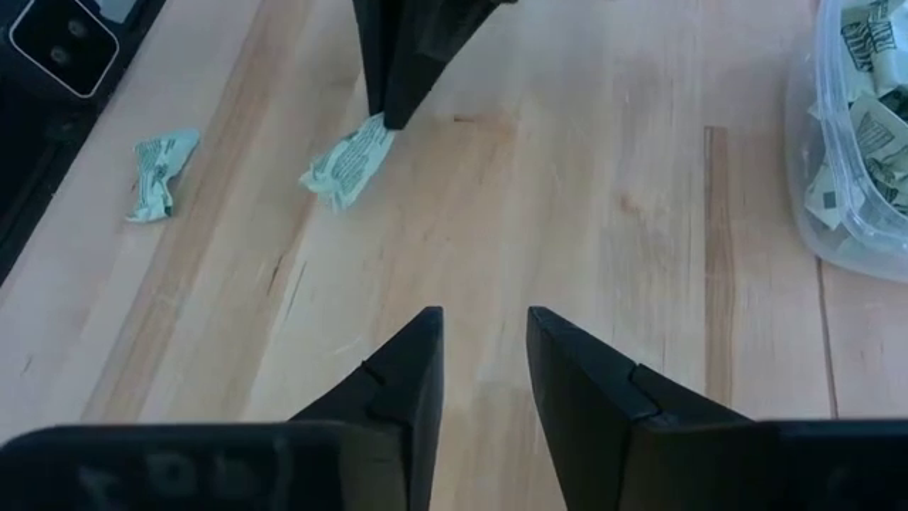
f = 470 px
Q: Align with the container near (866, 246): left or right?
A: right
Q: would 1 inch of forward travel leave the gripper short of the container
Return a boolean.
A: True
